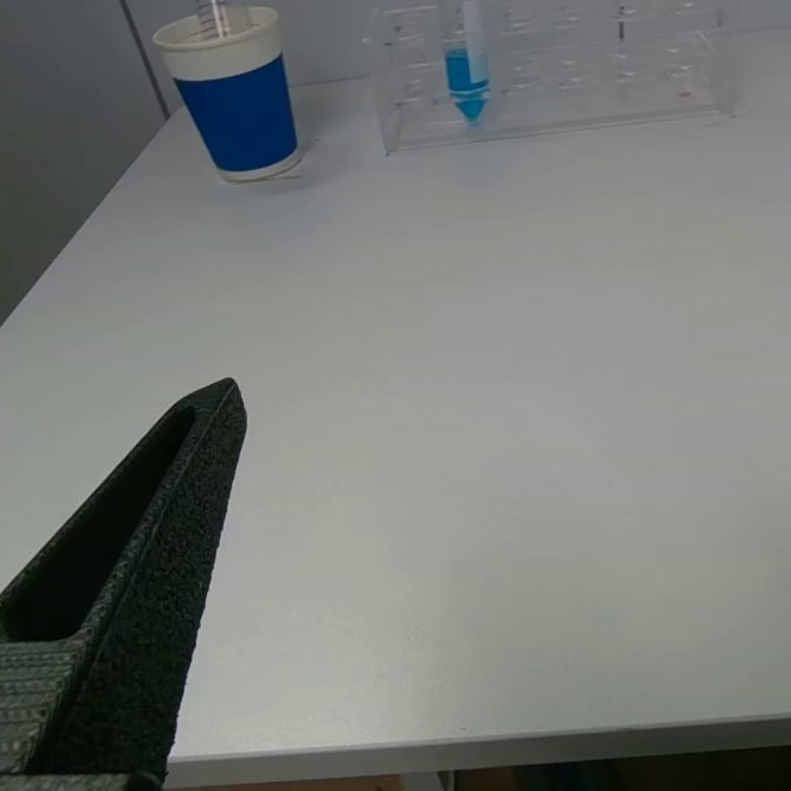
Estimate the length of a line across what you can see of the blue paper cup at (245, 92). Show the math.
Physical size ≈ 6.4 cm
Edge pixels: (188, 108), (286, 81)
Apparent size = √((286 - 188)² + (108 - 81)²) = 102 px
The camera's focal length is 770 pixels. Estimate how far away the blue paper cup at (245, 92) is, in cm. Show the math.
Depth = focal length · physical size / apparent size = 770 · 6.4 / 102 = 48.3 cm
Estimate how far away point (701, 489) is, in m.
0.27
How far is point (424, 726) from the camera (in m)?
0.22
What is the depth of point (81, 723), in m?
0.07
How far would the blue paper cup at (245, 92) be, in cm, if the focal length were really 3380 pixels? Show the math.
Depth = focal length · physical size / apparent size = 3380 · 6.4 / 102 = 212.1 cm
